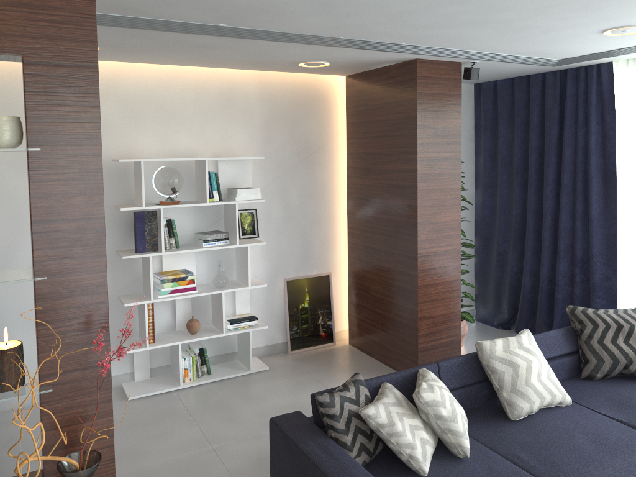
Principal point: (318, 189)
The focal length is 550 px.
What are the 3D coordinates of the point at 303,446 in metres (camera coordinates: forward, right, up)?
(2.52, -0.07, -1.18)

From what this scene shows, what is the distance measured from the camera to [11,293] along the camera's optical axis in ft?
13.1

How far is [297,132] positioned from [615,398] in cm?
317

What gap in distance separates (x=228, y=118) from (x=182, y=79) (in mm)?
493

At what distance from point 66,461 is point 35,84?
93 centimetres

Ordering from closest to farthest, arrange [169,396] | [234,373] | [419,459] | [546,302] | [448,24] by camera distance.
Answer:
[419,459]
[448,24]
[169,396]
[234,373]
[546,302]

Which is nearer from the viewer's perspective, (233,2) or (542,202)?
(233,2)

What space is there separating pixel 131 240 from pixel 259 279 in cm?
118

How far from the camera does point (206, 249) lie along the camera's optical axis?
4354 mm

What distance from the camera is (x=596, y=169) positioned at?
470 cm

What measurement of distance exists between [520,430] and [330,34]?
97.9 inches

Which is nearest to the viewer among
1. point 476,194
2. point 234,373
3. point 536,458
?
point 536,458

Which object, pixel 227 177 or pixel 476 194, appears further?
pixel 476 194

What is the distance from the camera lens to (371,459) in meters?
2.74

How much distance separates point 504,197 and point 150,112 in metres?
3.52

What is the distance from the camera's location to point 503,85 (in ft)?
18.1

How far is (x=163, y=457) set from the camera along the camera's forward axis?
3358 mm

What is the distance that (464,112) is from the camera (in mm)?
5837

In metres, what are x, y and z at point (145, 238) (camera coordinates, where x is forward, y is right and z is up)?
(4.20, -1.32, -0.38)

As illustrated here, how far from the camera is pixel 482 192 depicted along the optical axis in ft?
19.1

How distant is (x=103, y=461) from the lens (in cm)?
150

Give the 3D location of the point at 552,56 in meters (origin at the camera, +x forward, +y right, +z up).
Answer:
(4.19, 1.79, 1.02)

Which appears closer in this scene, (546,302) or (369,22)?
(369,22)
